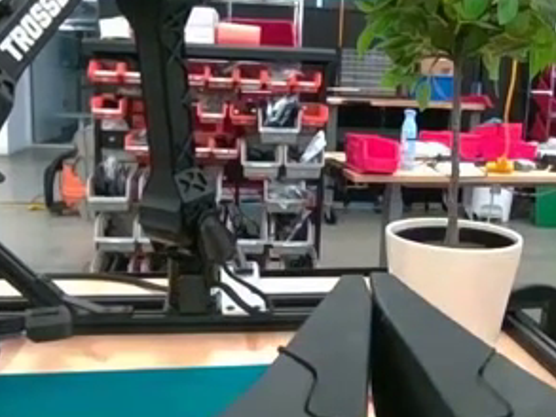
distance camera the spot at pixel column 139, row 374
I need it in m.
0.46m
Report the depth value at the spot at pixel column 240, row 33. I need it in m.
2.50m
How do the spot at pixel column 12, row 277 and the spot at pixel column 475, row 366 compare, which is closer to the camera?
the spot at pixel column 475, row 366
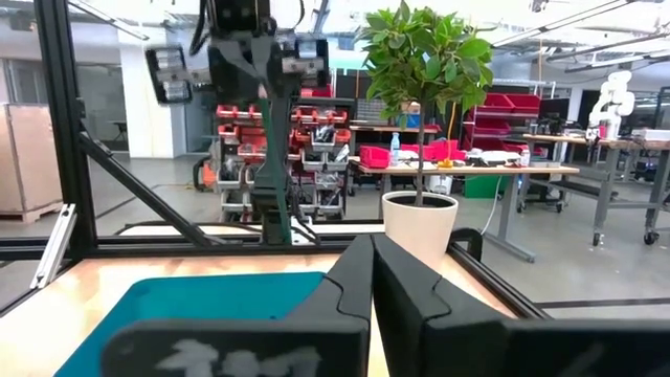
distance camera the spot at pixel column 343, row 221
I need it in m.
0.91m
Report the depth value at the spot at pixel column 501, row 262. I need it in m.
2.74m
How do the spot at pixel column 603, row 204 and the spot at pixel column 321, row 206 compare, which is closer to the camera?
the spot at pixel column 321, row 206
